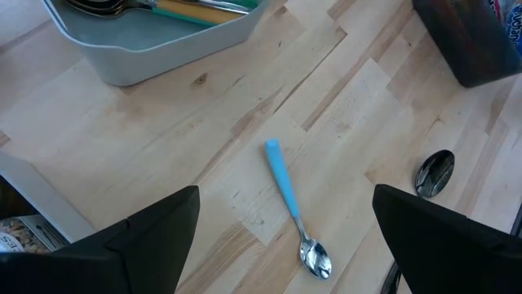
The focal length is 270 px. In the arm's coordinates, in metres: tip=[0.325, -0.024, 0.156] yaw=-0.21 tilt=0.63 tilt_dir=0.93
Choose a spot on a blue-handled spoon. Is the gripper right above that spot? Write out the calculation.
Blue-handled spoon: at (290, 203)
Where the gripper would land: (225, 201)
Gap right in the image ~ 0.070 m
Gap up in the image ~ -0.001 m
Image right, in the arm's axes = (cos(yaw), sin(yaw)) = (cos(-0.21), sin(-0.21)) = (0.978, -0.208)
Image up, in the arm's axes = (-sin(yaw), cos(yaw)) = (0.208, 0.978)
Move = gap right * image right + gap up * image up = 0.070 * (0.978, -0.208) + (-0.001) * (0.208, 0.978) = (0.068, -0.016) m
Goal = tip + move = (0.325, -0.024) + (0.068, -0.016) = (0.393, -0.040) m
Distance to move = sqrt(0.068**2 + (-0.016)**2) = 0.070 m
Lined up (within 0.02 m)? 0.070 >= 0.02, so no
